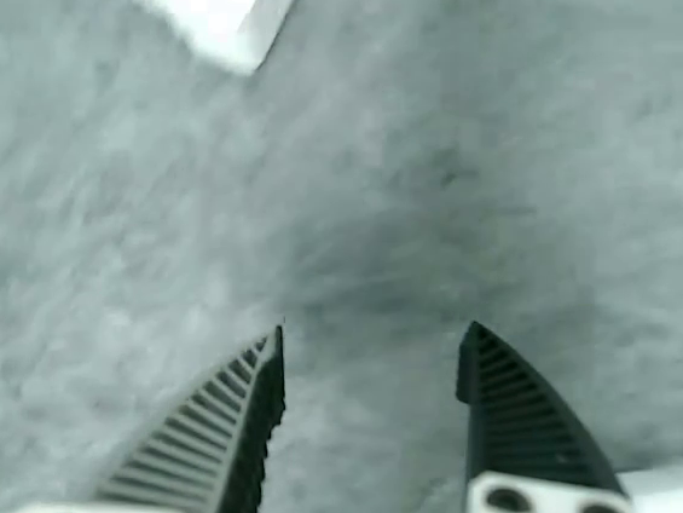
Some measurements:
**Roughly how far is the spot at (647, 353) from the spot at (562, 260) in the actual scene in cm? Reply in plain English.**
That's roughly 3.4 centimetres.

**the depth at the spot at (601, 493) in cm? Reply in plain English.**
Roughly 7.4 centimetres.

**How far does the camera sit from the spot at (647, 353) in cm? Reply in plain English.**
Its depth is about 14.4 centimetres.

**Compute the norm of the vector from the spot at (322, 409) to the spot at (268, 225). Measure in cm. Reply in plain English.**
Just about 5.0 centimetres.

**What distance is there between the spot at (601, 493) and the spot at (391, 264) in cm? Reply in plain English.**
It's about 7.3 centimetres.

